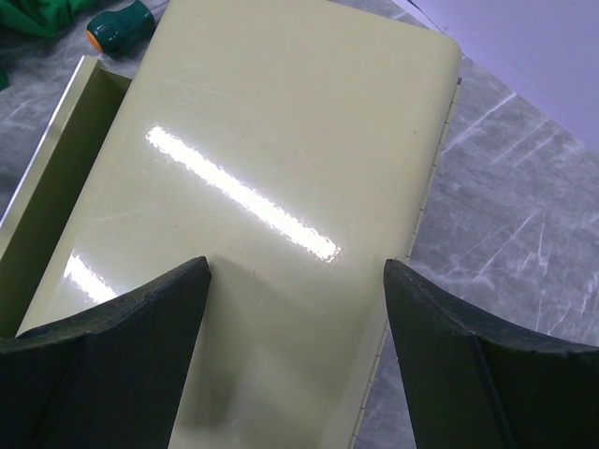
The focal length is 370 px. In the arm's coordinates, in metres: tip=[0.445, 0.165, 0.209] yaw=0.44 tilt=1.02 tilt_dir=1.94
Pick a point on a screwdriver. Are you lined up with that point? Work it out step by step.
Screwdriver: pixel (113, 32)
Where the gripper would land if lowered straight down: (293, 268)
Error right in the image ≈ -0.152 m
Error up in the image ≈ 0.214 m
Image right, in the arm's axes = (cos(yaw), sin(yaw)) = (cos(0.44), sin(0.44)) = (0.905, 0.426)
Image up, in the arm's axes = (-sin(yaw), cos(yaw)) = (-0.426, 0.905)
Move = error right × image right + error up × image up = -0.152 × (0.905, 0.426) + 0.214 × (-0.426, 0.905) = (-0.229, 0.129) m
Goal = tip + move = (0.445, 0.165) + (-0.229, 0.129) = (0.216, 0.294) m
Distance to move = √((-0.229)² + 0.129²) = 0.263 m
Lined up (within 0.02 m)? 0.263 ≥ 0.02, so no
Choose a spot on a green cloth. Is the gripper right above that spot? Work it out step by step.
Green cloth: pixel (36, 18)
Where the gripper would land if lowered straight down: (293, 268)
Error right in the image ≈ -0.223 m
Error up in the image ≈ 0.226 m
Image right, in the arm's axes = (cos(yaw), sin(yaw)) = (cos(0.44), sin(0.44)) = (0.905, 0.426)
Image up, in the arm's axes = (-sin(yaw), cos(yaw)) = (-0.426, 0.905)
Move = error right × image right + error up × image up = -0.223 × (0.905, 0.426) + 0.226 × (-0.426, 0.905) = (-0.298, 0.110) m
Goal = tip + move = (0.445, 0.165) + (-0.298, 0.110) = (0.147, 0.275) m
Distance to move = √((-0.298)² + 0.110²) = 0.318 m
Lined up (within 0.02 m)? 0.318 ≥ 0.02, so no
